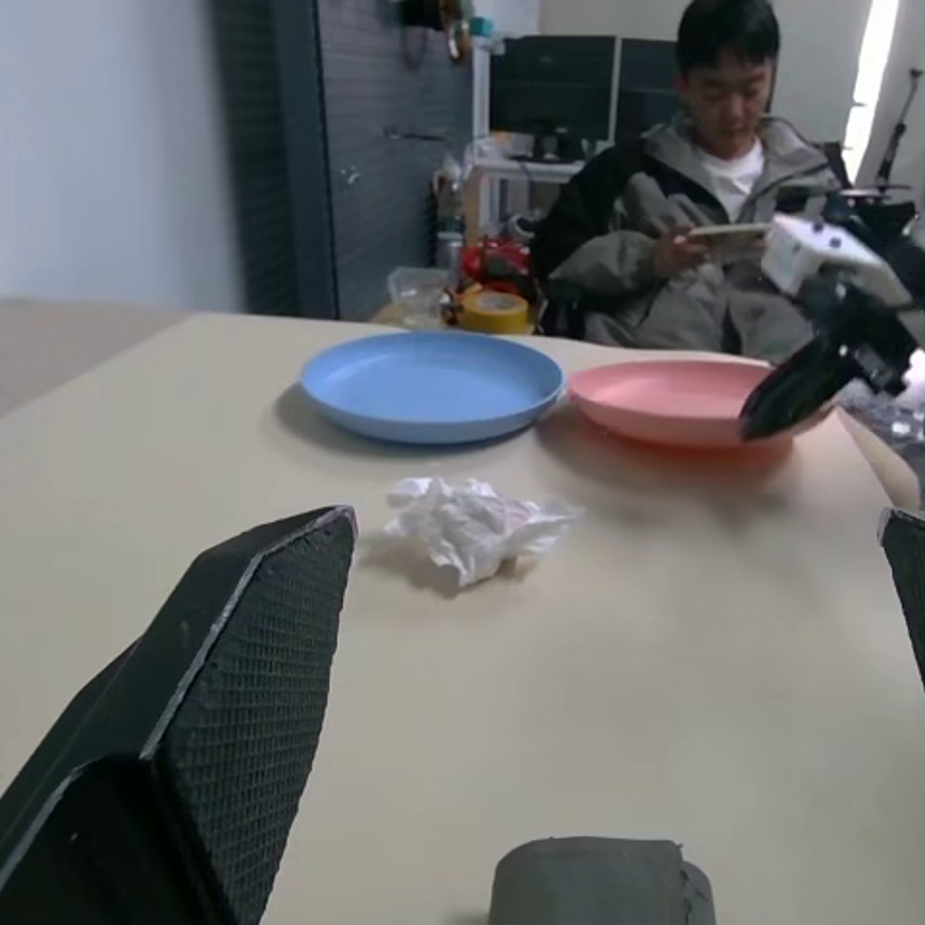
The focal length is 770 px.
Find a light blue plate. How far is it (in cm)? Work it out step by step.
Pixel: (500, 394)
Endpoints: (305, 389), (559, 389)
Size in the image = 559 - 305 = 254 px
True size ~ 18.7 cm
Distance = focal length * true size / size in the image = 770 * 18.7 / 254 = 56.7 cm
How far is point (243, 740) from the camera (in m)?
0.068
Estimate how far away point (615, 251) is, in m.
1.234
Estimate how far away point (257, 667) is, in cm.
7.2
